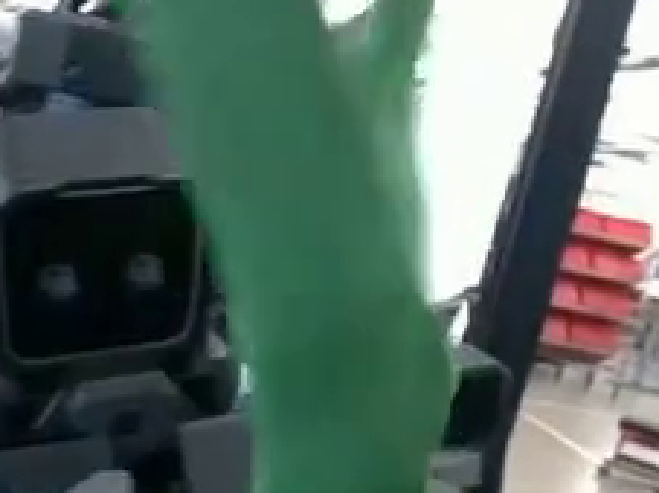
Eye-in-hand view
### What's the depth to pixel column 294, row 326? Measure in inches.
Depth: 3.4 inches.

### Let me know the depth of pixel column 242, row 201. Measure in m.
About 0.082 metres.

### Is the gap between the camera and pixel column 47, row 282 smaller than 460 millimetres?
Yep

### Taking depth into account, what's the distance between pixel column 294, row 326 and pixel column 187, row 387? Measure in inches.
That's roughly 5.0 inches.

